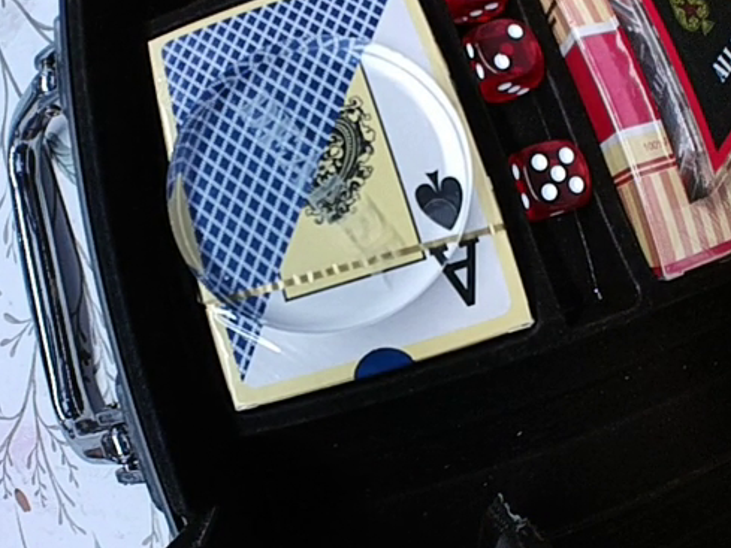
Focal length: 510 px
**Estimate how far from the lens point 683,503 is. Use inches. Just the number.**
4.3

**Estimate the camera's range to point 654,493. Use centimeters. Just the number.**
11.1

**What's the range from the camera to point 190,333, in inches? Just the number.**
4.0

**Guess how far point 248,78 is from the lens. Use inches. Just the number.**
4.1

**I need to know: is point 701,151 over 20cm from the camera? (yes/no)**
No.

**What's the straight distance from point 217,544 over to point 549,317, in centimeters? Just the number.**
8.1

